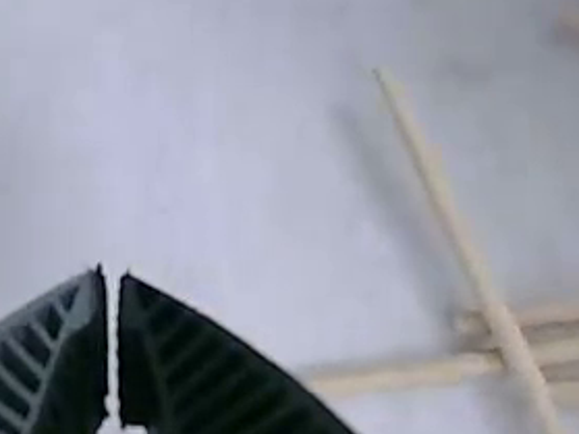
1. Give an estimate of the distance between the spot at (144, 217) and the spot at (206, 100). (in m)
~0.032 meters
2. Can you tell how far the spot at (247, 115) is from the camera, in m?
~0.221 meters
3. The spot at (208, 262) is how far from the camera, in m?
~0.221 meters
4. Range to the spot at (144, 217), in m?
~0.223 meters
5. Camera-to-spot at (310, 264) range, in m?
~0.218 meters
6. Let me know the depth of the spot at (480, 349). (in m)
~0.214 meters
